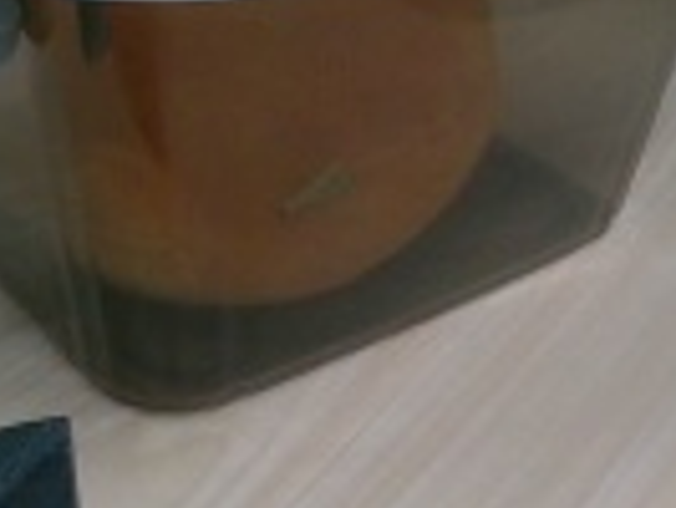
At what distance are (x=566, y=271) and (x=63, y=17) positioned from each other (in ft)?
0.626

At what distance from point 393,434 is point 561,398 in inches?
2.01

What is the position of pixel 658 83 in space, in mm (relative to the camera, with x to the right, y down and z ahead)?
(100, -53, 344)

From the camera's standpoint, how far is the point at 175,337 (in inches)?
11.01

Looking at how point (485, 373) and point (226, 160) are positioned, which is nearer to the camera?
point (226, 160)

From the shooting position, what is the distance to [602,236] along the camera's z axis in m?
0.377

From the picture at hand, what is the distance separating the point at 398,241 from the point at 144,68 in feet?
0.319

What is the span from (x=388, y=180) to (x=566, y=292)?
90mm

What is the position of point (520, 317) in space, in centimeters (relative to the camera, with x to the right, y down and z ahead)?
(5.7, 2.0, 33.7)

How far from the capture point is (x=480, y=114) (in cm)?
29.8

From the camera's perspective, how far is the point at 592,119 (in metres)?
0.333

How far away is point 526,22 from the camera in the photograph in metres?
0.290

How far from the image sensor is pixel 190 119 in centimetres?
24.4

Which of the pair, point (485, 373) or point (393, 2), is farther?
point (485, 373)

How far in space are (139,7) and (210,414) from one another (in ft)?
0.377

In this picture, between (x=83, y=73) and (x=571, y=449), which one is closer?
(x=83, y=73)

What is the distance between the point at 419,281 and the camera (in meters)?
0.320

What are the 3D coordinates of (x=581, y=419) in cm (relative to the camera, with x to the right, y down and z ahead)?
(6.8, 4.6, 30.0)

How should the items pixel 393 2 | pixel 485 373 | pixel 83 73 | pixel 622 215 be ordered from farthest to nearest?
pixel 622 215 > pixel 485 373 > pixel 393 2 > pixel 83 73

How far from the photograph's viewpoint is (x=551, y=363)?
1.046 ft

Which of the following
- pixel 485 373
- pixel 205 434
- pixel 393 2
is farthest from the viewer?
pixel 485 373

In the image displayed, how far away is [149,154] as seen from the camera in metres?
0.246

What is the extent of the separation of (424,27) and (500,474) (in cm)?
11.2
